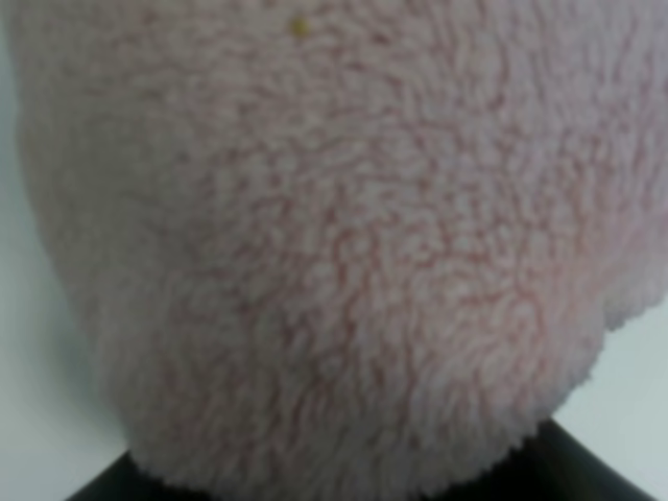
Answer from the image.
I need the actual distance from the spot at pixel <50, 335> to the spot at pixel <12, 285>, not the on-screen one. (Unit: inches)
Around 0.7 inches, point to point.
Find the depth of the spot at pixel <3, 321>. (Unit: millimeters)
It's 177 millimeters away.
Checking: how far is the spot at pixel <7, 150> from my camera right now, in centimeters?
I'd estimate 16.9 centimeters.
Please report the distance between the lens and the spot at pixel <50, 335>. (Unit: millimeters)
That's 180 millimeters.
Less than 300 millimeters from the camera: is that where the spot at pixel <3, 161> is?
yes
